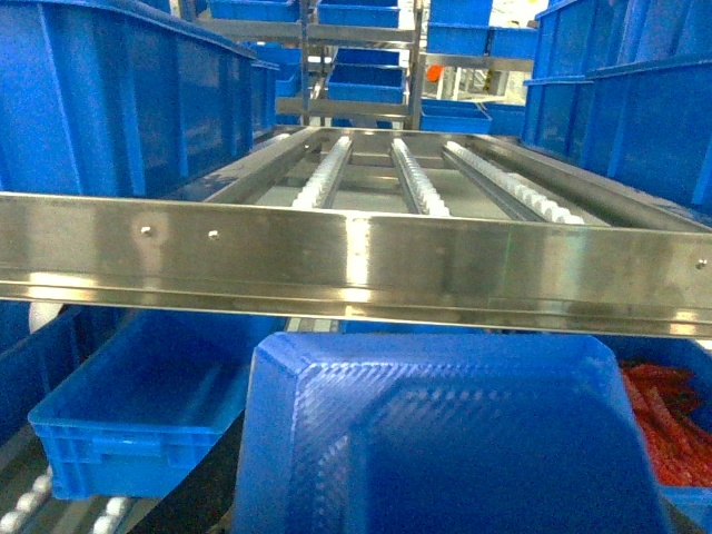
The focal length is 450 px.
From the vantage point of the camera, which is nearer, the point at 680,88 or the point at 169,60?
the point at 169,60

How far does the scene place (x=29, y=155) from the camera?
358mm

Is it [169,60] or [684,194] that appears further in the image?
[684,194]

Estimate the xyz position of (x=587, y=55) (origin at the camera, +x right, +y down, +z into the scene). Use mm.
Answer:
(426, -432, 860)

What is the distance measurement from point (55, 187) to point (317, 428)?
15.93 inches

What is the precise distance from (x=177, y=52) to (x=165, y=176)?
12.3 cm

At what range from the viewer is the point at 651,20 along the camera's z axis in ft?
2.416

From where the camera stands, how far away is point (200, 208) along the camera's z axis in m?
0.355

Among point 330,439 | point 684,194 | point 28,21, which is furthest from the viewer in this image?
point 684,194

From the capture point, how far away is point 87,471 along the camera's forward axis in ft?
2.294

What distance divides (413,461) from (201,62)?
573 millimetres

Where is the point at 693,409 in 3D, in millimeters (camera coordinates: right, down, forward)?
(685, 275, 937)

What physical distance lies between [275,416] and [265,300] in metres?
0.322

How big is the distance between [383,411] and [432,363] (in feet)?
0.040

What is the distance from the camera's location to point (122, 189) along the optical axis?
1.262ft

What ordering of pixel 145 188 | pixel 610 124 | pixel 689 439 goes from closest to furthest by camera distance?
pixel 145 188 → pixel 610 124 → pixel 689 439

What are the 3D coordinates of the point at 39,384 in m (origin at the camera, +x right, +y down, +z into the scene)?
(-0.665, 0.215, 0.913)

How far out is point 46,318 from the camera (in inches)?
37.63

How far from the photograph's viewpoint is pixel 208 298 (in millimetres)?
386

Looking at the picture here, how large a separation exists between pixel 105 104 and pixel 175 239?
11.8cm

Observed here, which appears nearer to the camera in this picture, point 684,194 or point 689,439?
point 684,194

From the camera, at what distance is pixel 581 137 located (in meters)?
0.868

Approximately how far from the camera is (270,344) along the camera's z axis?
83 millimetres
